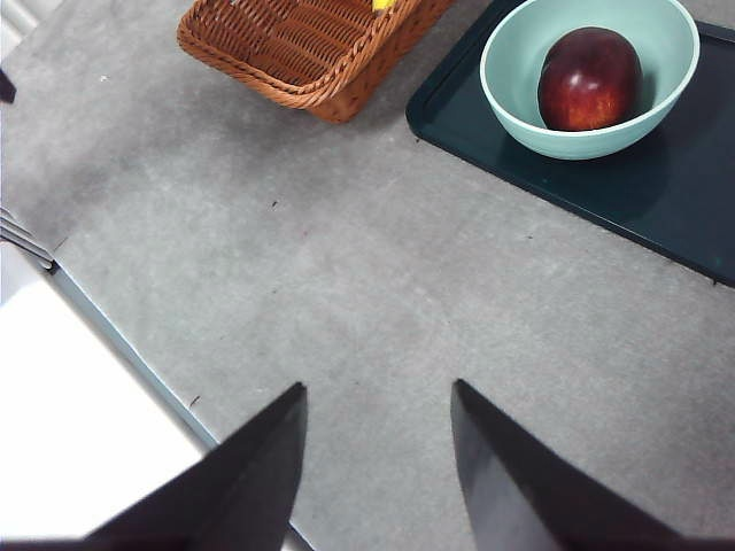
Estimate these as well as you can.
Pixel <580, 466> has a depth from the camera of 27 cm.
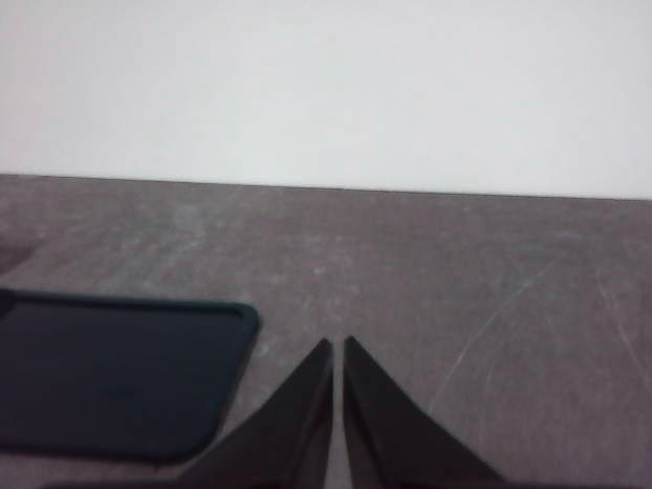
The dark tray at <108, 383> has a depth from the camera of 33 cm.
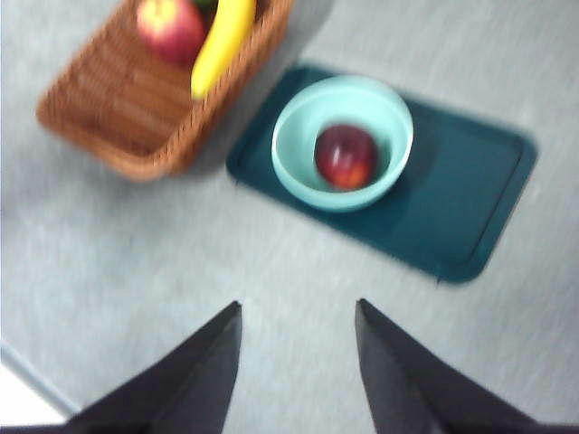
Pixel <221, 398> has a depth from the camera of 10 cm.
